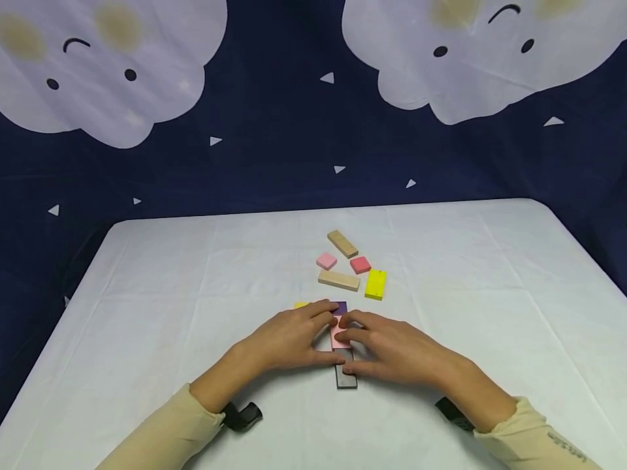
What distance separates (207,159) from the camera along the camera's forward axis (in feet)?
1.992

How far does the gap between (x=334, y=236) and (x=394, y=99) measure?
0.991ft

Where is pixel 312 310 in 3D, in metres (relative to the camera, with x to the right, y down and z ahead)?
(-0.002, 0.130, 0.483)

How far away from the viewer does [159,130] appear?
541mm

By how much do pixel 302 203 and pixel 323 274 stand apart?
0.226m

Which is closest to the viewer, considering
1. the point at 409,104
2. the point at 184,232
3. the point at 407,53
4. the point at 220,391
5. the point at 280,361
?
the point at 220,391

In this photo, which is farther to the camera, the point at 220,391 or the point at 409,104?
the point at 409,104

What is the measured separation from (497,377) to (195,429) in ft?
1.395

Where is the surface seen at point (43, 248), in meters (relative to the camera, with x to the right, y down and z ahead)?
(-0.557, 0.030, 0.578)

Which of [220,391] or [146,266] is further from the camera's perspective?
[146,266]

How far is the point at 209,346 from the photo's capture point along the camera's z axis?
1.657ft

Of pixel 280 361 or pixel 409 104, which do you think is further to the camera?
pixel 409 104

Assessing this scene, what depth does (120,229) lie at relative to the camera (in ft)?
2.303

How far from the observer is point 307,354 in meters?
0.442

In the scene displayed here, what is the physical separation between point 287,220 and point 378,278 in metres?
0.261

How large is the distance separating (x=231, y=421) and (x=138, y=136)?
1.789 feet

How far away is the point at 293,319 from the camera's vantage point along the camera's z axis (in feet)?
1.482

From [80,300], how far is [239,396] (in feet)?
1.275

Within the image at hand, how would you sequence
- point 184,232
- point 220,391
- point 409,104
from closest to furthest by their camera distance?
1. point 220,391
2. point 409,104
3. point 184,232

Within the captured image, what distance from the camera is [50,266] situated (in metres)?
0.586

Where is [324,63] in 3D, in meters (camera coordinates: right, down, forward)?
(0.016, -0.302, 0.494)

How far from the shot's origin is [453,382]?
0.376 m

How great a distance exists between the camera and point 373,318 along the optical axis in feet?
1.524
